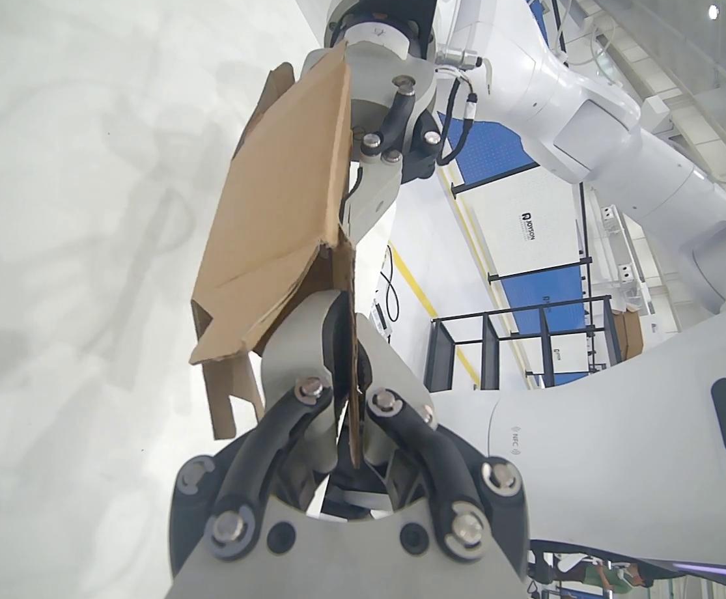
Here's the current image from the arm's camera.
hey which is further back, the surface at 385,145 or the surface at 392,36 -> I'd go with the surface at 392,36.
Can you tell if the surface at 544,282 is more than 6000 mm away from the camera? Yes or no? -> no
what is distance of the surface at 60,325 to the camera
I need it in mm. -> About 184 mm.
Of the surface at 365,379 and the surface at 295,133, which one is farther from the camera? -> My answer is the surface at 295,133.
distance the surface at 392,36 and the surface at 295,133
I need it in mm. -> Roughly 98 mm in a straight line.
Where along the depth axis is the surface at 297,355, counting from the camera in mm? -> Roughly 95 mm from the viewpoint.
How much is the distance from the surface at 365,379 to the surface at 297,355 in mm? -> Around 23 mm.
